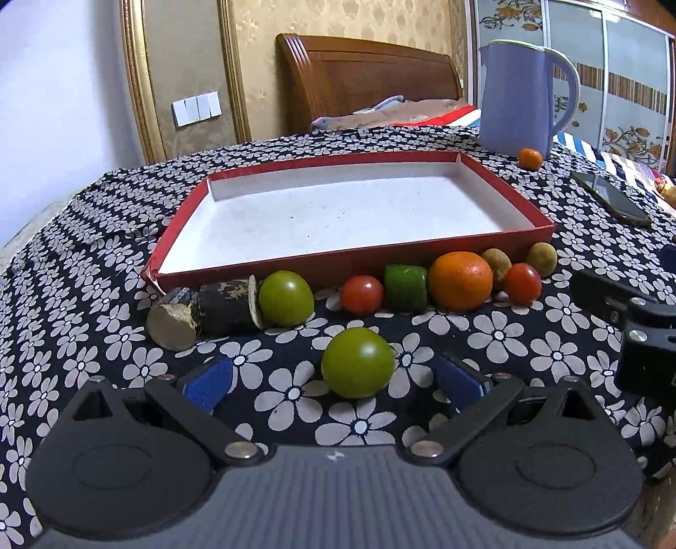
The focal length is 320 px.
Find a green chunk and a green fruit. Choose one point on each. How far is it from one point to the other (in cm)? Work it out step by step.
Green chunk: at (405, 287), depth ≈ 19.1 cm
Green fruit: at (286, 297), depth ≈ 18.8 cm
Difference in the image plane ≈ 7.2 cm
Depth difference = 19.1 - 18.8 = 0.3 cm
Total distance = sqrt(difference in the image plane^2 + depth difference^2) = sqrt(7.2^2 + 0.3^2) = 7.2 cm
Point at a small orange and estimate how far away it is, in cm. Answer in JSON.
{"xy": [530, 159], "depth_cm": 42.2}
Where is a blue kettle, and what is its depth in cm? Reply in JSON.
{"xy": [521, 97], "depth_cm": 43.1}
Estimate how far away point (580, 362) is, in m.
0.141
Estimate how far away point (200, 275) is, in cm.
19.8
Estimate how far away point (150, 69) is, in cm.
70.0
